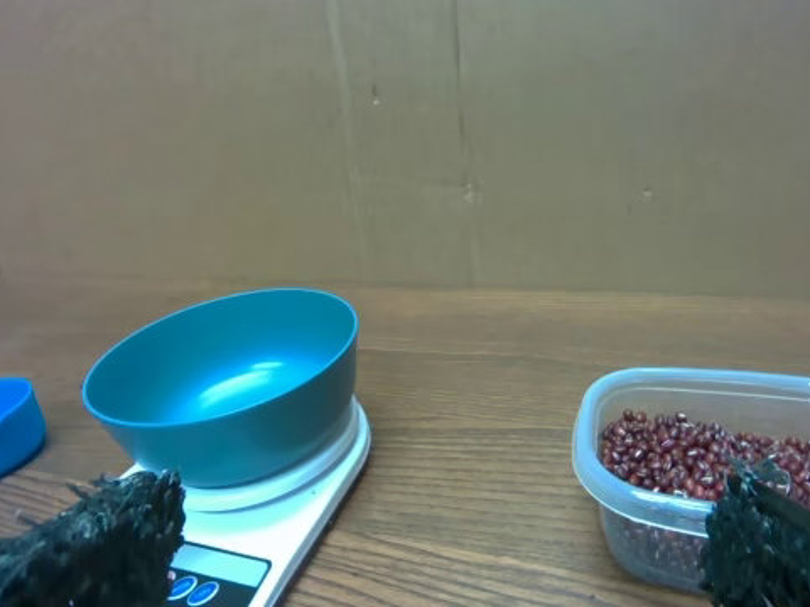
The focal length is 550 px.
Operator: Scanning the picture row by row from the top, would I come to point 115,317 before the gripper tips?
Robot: Yep.
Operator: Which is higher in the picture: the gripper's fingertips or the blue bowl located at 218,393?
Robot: The blue bowl located at 218,393.
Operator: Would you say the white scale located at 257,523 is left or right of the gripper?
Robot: Left.
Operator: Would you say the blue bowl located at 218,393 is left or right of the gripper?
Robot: Left.
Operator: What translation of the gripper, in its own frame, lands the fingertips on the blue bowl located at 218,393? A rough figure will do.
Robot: Left 18 centimetres, down 16 centimetres, forward 27 centimetres.
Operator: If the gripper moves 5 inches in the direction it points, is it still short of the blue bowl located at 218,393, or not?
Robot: Yep.
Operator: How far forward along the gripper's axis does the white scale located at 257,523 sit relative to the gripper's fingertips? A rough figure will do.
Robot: 16 centimetres.
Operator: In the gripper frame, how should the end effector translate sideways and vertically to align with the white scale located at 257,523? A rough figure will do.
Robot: Left 11 centimetres, down 18 centimetres.
